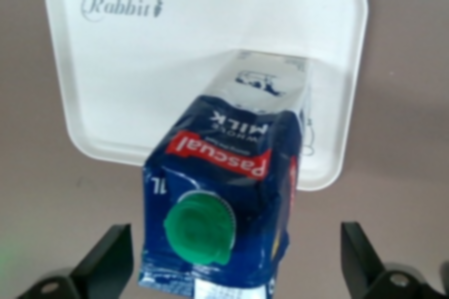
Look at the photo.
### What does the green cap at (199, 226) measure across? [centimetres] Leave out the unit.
3.3

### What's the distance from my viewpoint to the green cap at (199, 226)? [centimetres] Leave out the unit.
16.2

